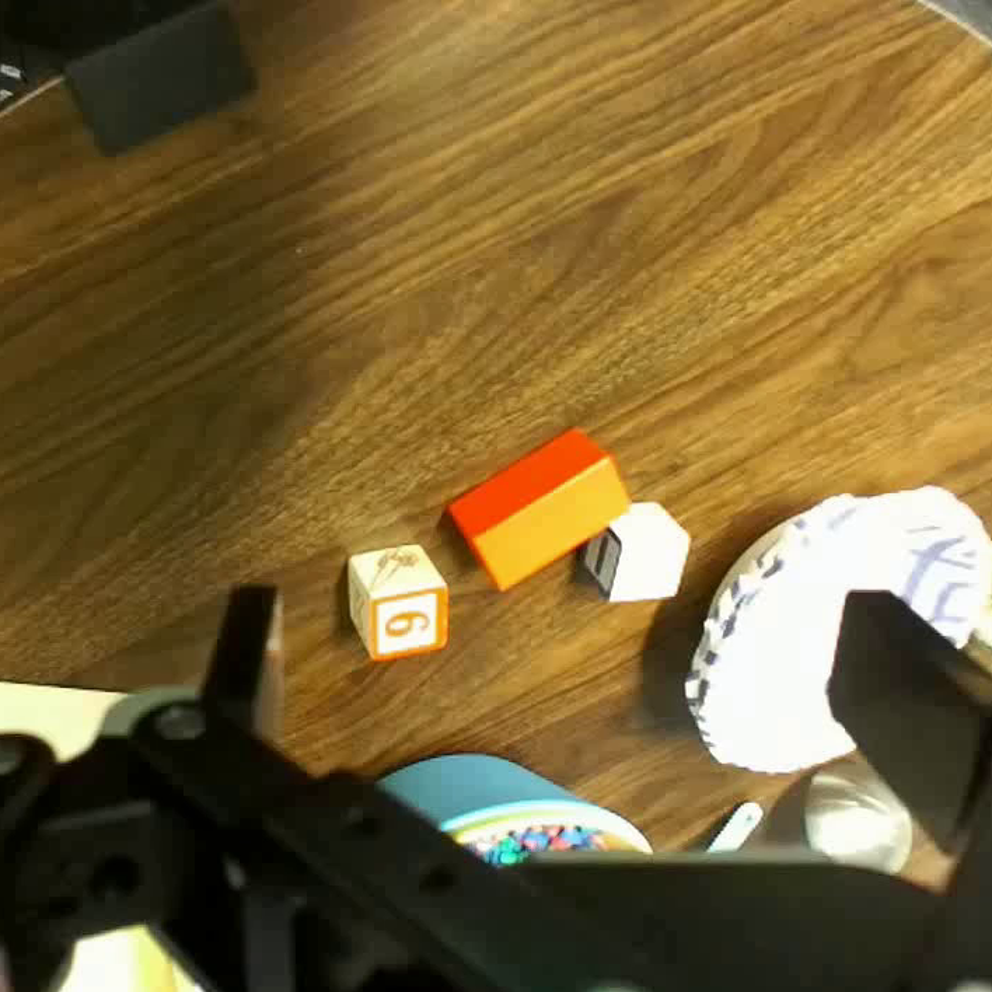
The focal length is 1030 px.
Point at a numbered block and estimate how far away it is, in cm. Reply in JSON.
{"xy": [398, 593], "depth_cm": 38.1}
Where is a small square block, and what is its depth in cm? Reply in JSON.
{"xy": [635, 558], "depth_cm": 40.8}
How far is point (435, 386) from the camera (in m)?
0.377
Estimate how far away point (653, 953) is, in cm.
7.7
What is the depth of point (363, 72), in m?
0.316
